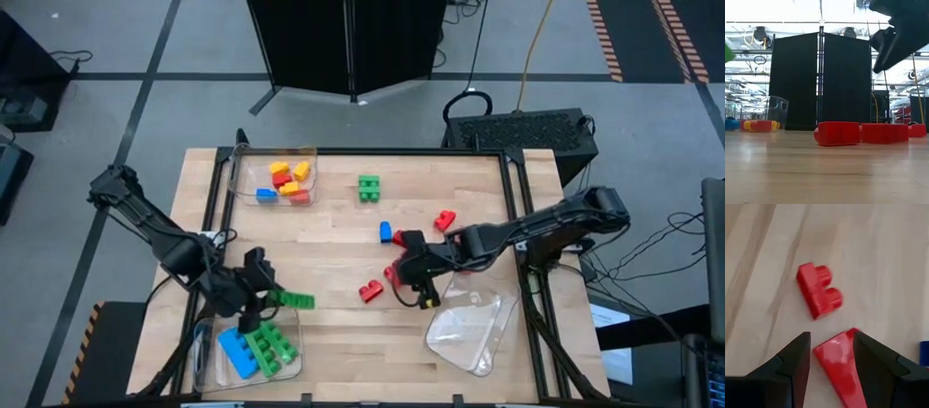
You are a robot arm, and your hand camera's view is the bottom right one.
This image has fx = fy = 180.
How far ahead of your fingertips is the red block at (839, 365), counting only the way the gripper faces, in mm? 61 mm
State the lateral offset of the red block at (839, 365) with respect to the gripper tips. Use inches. right by 0.6 in
